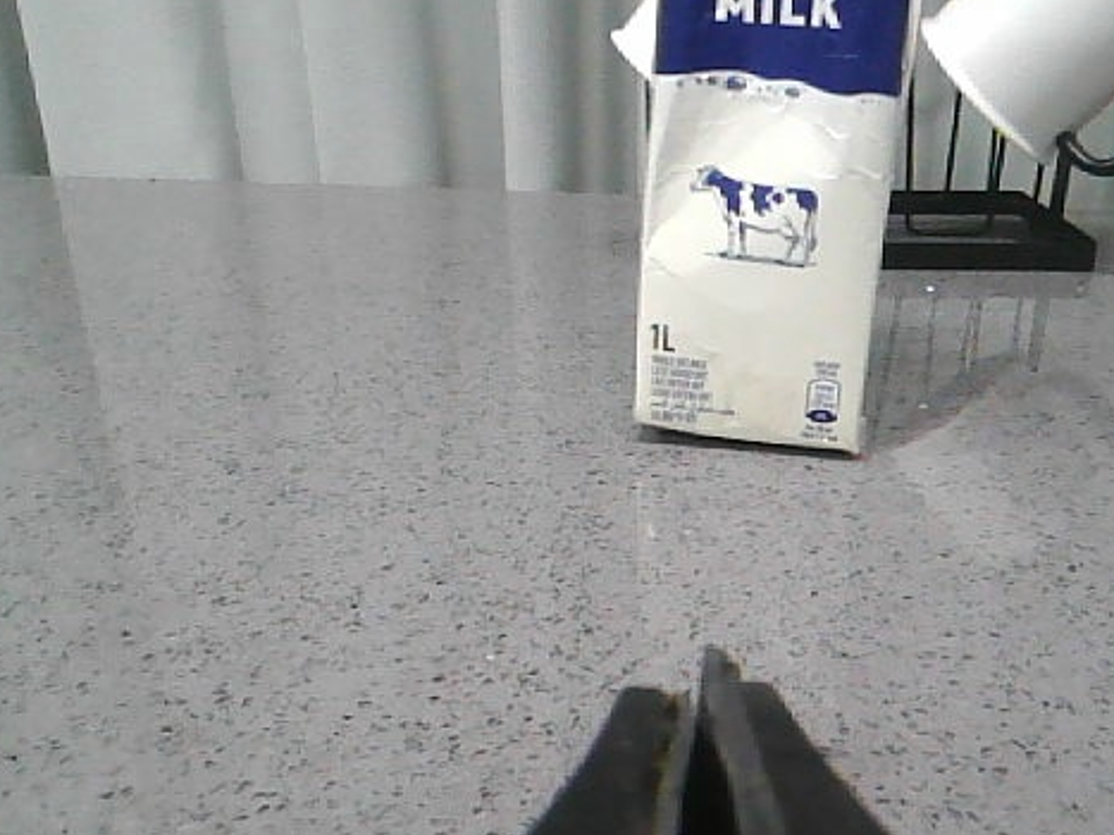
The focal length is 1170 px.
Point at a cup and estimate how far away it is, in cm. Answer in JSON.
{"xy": [1041, 48], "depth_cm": 52.1}
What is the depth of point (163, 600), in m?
0.290
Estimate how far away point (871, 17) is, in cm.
31.7
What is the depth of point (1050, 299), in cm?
54.3
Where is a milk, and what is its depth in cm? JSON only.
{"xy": [776, 65], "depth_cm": 32.8}
